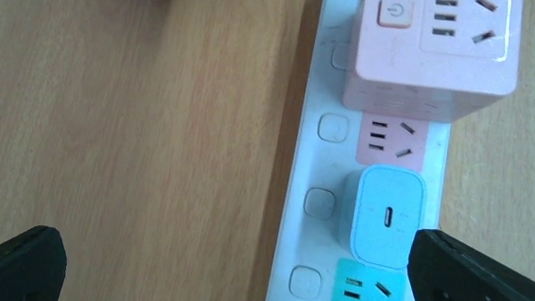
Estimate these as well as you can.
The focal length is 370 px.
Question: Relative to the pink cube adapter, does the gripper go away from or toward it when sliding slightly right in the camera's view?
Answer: Toward.

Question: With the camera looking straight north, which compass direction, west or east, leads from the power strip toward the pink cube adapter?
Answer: East.

